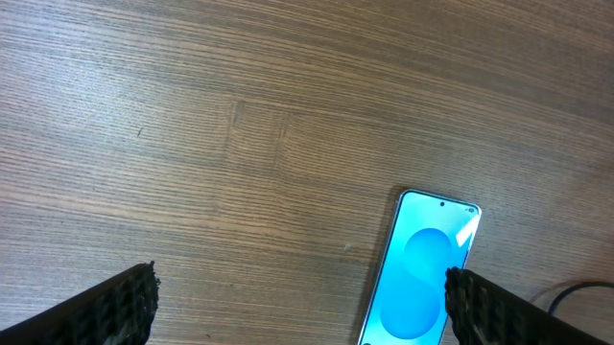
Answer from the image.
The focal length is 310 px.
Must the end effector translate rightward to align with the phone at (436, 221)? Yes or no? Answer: yes
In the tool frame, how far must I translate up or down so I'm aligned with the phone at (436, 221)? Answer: Shift 7.1cm down.
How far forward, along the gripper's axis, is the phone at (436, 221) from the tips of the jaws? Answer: 13.4cm more.
